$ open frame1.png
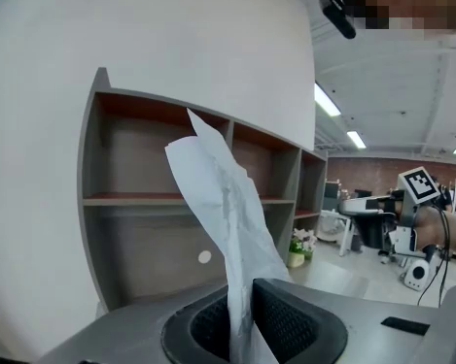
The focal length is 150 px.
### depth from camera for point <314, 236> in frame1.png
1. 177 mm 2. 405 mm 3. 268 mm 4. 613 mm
4

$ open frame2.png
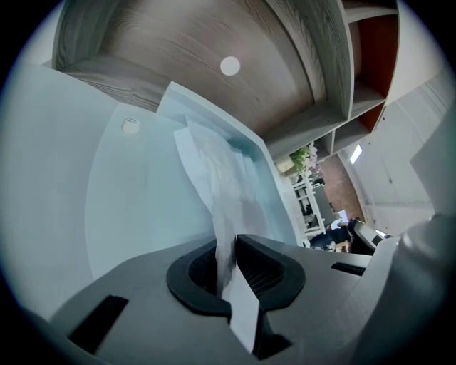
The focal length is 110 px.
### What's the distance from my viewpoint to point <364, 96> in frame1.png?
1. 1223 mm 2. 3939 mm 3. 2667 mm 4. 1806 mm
4

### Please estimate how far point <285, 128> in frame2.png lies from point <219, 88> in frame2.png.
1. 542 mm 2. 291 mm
2

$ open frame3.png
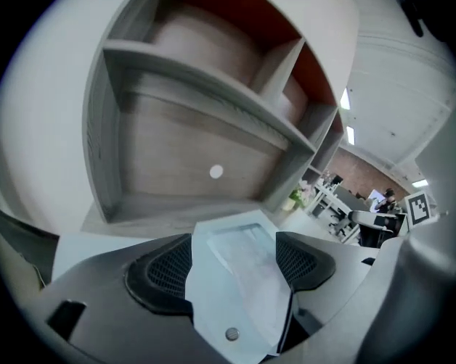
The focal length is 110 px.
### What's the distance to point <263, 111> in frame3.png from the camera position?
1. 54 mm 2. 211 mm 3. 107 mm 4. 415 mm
2

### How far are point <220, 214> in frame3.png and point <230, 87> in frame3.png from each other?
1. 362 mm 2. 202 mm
1

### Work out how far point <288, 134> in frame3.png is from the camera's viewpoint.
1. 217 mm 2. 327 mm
2

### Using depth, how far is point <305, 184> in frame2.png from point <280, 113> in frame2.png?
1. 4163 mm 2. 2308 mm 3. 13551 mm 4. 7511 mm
2

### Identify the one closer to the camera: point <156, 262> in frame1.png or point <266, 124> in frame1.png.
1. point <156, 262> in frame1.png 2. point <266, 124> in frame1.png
1

